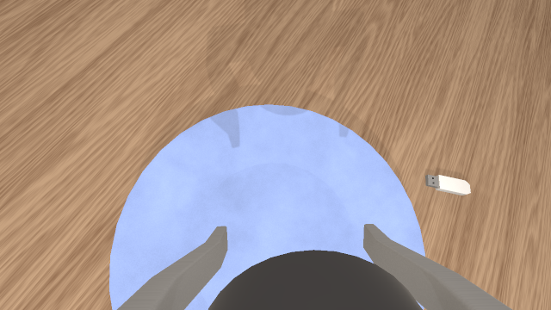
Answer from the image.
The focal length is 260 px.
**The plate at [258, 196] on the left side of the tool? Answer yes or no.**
yes

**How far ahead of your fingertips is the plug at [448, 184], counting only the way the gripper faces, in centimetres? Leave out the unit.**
11.8

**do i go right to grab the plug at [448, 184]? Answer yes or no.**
yes

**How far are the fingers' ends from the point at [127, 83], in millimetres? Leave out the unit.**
237

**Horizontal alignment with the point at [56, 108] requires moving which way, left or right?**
left

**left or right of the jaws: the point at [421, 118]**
right

